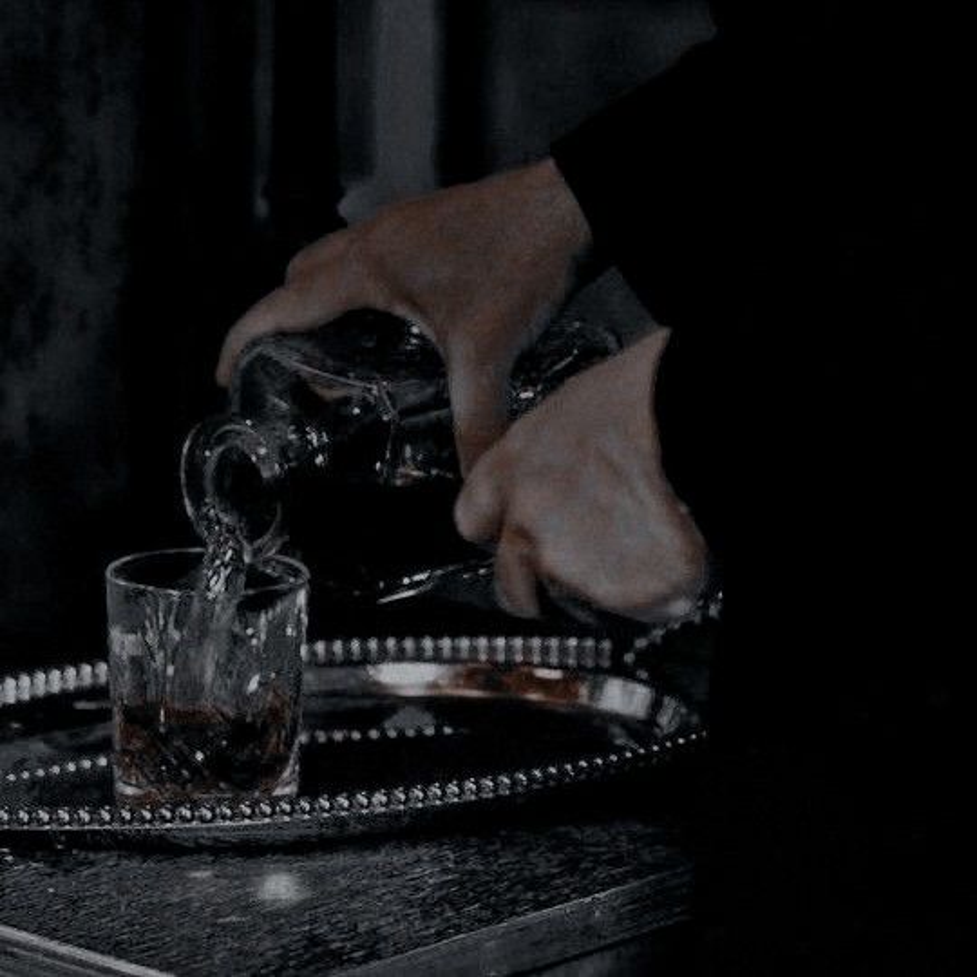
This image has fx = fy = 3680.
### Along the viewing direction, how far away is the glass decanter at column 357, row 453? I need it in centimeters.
146.1 centimeters.

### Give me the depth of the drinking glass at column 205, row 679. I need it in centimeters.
146.3 centimeters.

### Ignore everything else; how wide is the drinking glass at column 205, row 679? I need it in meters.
0.076 meters.

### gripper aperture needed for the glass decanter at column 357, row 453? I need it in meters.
0.111 meters.

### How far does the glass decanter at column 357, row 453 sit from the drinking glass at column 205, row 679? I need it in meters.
0.108 meters.

